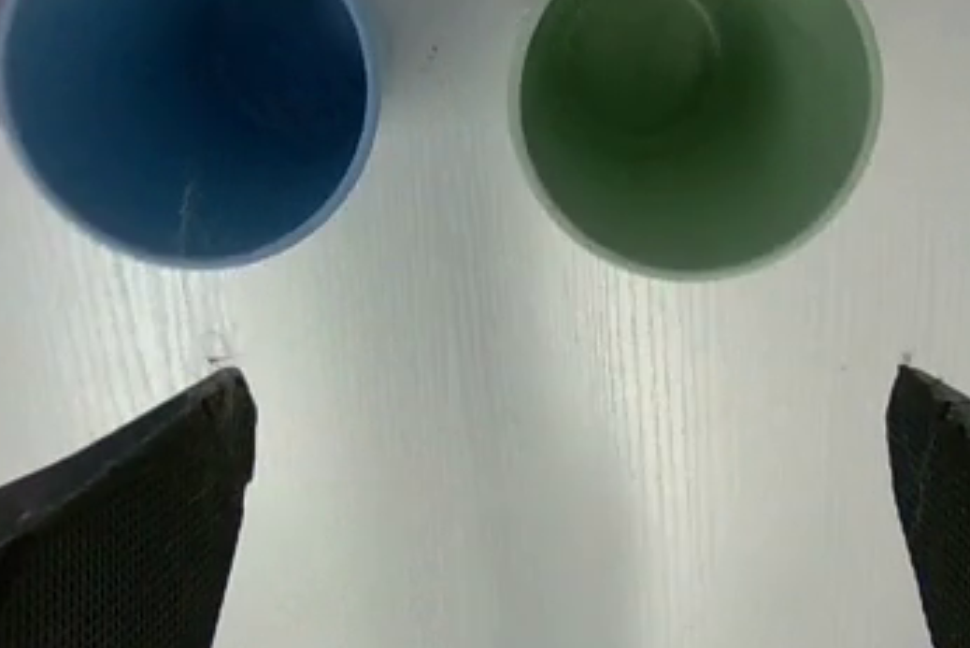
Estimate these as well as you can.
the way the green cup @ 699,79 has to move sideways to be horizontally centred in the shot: left.
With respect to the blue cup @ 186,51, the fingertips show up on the right side of the frame.
